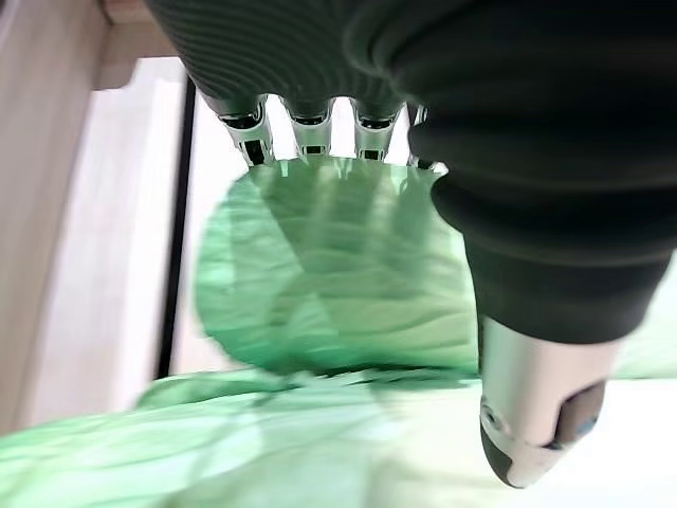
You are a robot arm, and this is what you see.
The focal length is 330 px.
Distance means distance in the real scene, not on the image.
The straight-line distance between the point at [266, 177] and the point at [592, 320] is 111 mm.
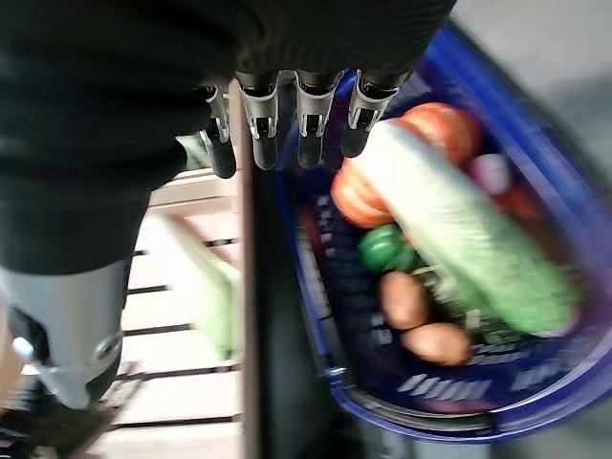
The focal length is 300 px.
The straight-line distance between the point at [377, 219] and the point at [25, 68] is 505 mm.
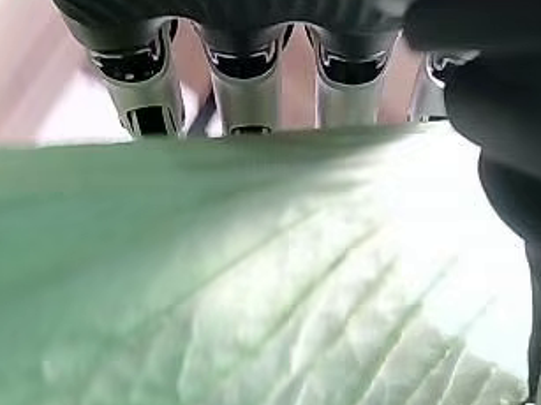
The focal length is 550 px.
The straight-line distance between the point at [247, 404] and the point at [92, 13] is 75 mm.
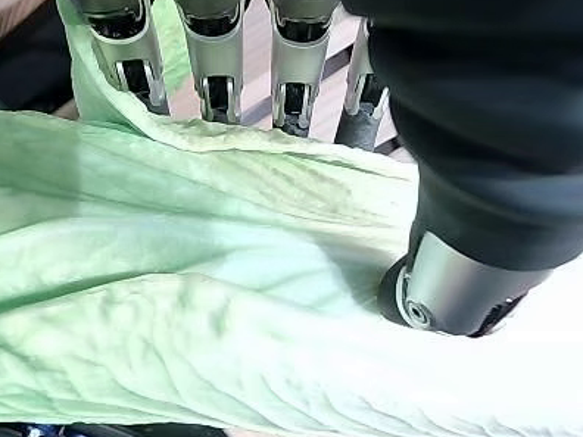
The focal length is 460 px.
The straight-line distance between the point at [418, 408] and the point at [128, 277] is 77 mm.
